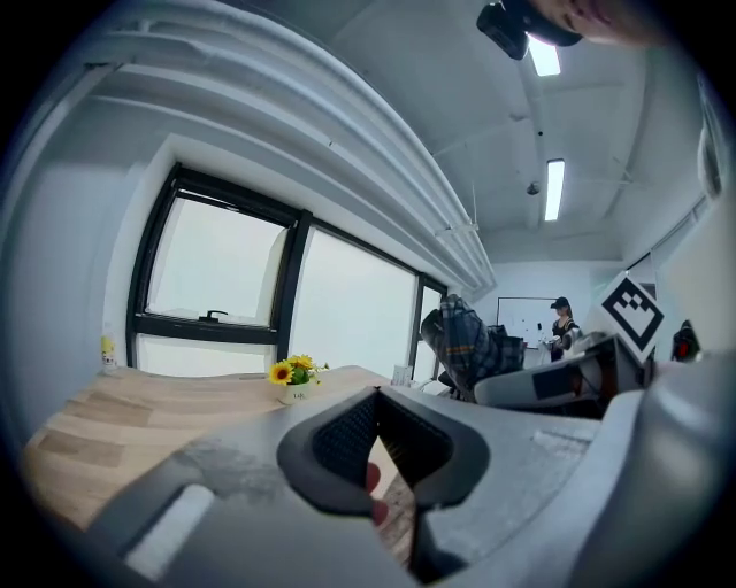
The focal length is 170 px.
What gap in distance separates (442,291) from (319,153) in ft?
8.10

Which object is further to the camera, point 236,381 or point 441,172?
point 441,172

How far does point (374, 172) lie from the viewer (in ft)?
3.05

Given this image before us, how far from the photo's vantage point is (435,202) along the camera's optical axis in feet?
3.98

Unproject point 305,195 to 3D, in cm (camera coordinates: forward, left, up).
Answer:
(93.7, 39.7, 61.8)

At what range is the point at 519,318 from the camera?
94.47 inches

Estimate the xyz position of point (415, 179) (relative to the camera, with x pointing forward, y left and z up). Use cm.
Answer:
(100.8, -30.2, 78.1)

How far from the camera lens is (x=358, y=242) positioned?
1.50 m

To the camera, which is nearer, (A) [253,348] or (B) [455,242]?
(A) [253,348]

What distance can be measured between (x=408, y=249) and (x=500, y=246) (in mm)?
2797

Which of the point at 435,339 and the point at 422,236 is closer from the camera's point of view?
the point at 435,339

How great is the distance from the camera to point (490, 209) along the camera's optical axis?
2.53 meters

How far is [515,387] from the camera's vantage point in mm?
99

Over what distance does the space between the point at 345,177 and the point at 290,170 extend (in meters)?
0.40

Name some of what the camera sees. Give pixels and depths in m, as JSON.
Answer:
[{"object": "umbrella", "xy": [466, 345], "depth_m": 0.146}]

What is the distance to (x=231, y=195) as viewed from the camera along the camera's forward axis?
0.79 m

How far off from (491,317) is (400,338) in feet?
6.83

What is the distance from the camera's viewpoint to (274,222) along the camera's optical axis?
1005 millimetres
